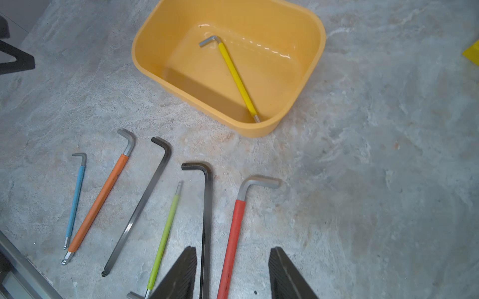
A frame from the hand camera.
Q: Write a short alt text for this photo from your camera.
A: Colourful hex keys on a grey surface
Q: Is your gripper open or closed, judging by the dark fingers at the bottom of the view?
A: Open
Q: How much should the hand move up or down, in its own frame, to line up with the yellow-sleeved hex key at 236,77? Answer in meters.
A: 0.073 m up relative to the gripper axis.
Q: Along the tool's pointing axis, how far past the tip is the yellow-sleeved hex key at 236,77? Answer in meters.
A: That'd be 0.235 m.
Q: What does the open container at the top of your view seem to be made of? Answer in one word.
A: Plastic
